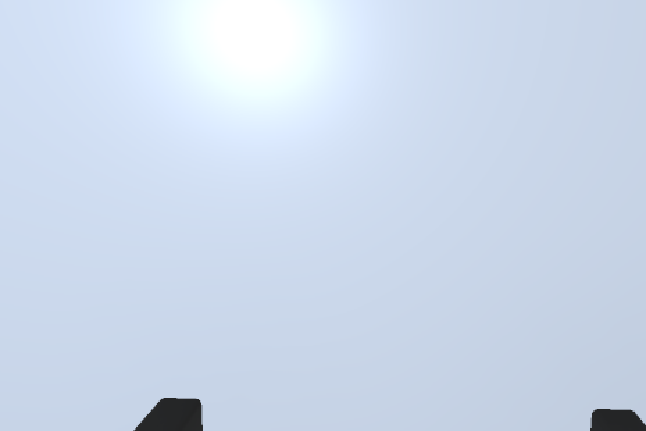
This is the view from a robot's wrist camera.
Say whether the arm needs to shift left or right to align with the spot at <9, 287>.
left

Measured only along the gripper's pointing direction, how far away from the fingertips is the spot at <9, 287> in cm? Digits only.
1.6

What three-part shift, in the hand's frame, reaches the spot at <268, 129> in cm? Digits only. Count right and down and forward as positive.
[-3.0, -6.5, 1.6]

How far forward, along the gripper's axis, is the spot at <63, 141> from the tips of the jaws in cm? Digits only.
1.6

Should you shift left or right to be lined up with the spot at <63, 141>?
left

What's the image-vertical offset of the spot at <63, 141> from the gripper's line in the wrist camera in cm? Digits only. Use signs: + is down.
-6.2

